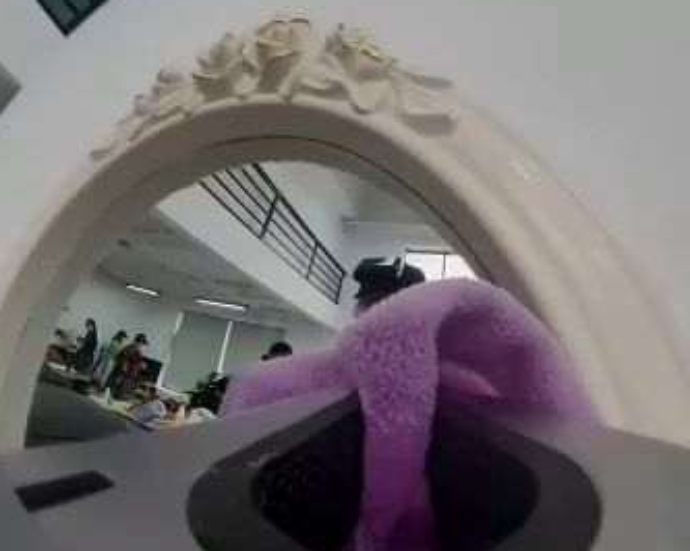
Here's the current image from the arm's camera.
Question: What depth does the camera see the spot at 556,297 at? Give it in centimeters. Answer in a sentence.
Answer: The spot at 556,297 is at a depth of 9.2 centimeters.

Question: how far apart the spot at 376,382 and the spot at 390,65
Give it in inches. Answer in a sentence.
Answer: The distance of the spot at 376,382 from the spot at 390,65 is about 6.2 inches.

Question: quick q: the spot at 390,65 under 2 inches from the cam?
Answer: No.

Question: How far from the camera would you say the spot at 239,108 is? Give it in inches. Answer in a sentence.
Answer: The range from the camera to the spot at 239,108 is 7.8 inches.

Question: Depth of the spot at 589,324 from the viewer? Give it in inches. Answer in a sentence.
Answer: The camera sees the spot at 589,324 at a depth of 3.3 inches.

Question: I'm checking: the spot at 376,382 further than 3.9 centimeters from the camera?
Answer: Yes.

